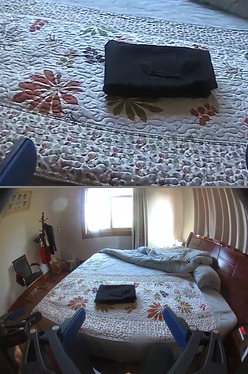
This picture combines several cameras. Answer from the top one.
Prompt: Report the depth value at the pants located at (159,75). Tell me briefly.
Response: The depth is 27.7in.

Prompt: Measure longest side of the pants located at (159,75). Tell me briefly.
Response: Estimated 12.0in.

